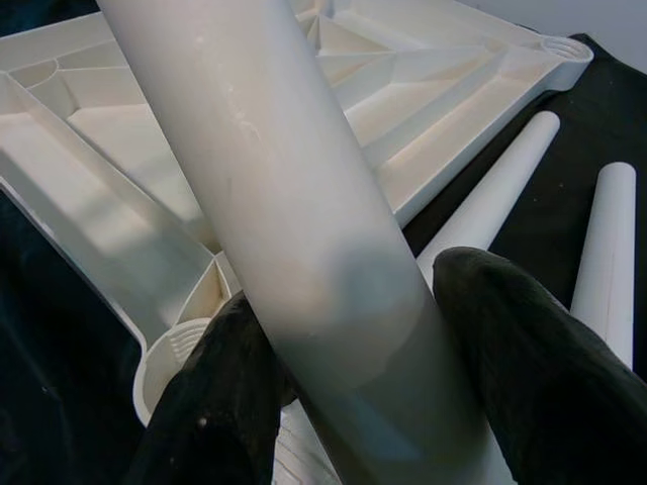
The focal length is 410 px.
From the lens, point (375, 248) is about 72 mm away.
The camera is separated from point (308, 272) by 70 mm.
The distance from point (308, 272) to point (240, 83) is 34 mm.
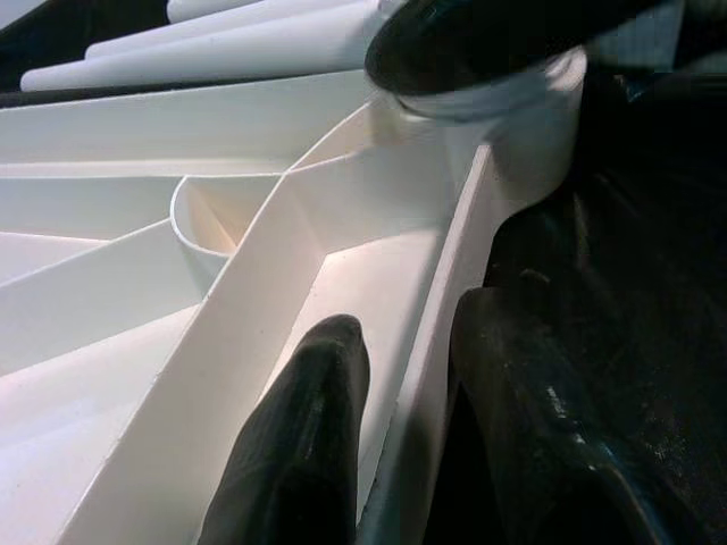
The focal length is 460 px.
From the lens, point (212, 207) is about 159 mm away.
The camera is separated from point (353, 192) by 148 mm.
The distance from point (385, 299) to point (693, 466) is 87 mm.
